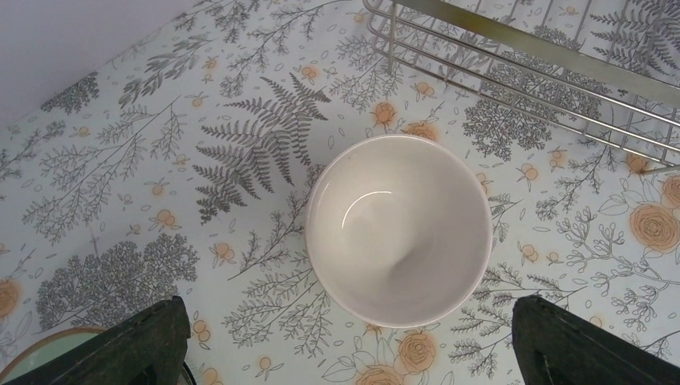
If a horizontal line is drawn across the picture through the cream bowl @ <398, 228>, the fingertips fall below it.
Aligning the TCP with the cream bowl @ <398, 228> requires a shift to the right.
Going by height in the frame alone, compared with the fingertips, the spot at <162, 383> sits lower.
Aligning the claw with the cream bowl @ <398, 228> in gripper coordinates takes 0.039 meters right and 0.064 meters down.
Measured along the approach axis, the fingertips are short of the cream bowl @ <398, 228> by 0.154 meters.
